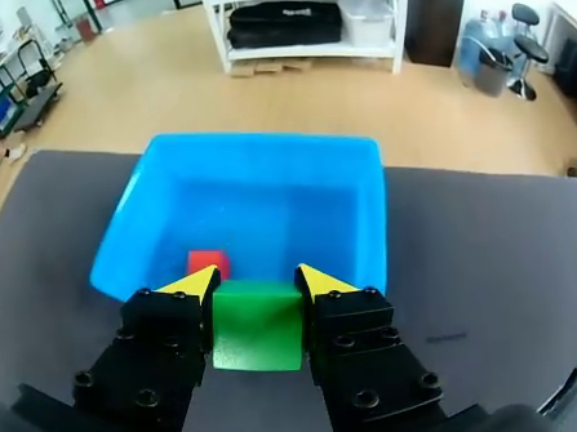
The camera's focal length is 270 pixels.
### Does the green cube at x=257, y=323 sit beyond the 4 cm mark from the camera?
Yes.

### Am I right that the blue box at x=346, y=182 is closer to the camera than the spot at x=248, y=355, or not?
No.

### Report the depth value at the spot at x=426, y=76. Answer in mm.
Approx. 1384 mm.

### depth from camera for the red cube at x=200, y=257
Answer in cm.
Approx. 23.3 cm.

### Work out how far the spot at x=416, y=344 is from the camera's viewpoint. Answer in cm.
Approx. 20.7 cm.

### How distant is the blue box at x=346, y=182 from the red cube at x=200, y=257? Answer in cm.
Approx. 15.8 cm.

